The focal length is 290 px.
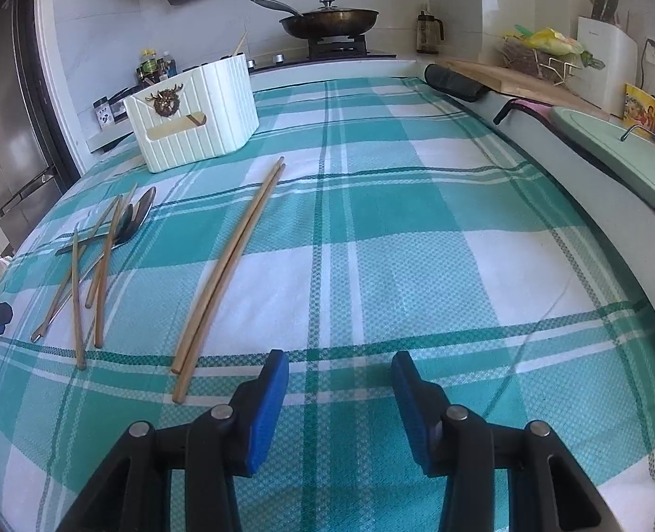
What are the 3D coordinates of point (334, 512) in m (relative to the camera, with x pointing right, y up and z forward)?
(0.002, -0.092, 0.079)

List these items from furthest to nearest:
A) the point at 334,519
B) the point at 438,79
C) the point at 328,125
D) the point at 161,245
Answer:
the point at 438,79 → the point at 328,125 → the point at 161,245 → the point at 334,519

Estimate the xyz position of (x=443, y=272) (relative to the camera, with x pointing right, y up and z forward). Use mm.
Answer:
(67, -3, 158)

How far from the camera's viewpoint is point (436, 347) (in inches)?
4.97

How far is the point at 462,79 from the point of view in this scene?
0.343 m

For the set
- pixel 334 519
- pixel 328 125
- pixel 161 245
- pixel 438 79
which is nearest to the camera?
pixel 334 519

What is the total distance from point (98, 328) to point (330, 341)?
16.5 centimetres

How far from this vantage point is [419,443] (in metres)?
0.068

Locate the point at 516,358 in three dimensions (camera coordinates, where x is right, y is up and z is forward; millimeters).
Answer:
(92, -44, 113)

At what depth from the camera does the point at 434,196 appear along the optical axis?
0.700ft

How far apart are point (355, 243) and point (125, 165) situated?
1.667 feet

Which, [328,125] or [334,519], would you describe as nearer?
[334,519]

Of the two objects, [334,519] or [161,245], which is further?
[161,245]

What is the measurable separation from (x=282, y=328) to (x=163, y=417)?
0.265 ft

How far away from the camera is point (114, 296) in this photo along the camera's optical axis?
0.586ft

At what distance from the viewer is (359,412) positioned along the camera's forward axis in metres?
0.110

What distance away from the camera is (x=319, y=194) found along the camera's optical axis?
234 mm

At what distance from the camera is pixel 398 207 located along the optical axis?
0.679 feet

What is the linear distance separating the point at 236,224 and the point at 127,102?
0.268 m

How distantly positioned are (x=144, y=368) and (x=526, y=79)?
0.595 meters

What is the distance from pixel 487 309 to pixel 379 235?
0.275 ft

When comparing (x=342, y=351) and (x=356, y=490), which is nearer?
(x=356, y=490)

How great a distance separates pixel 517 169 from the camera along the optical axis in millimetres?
228
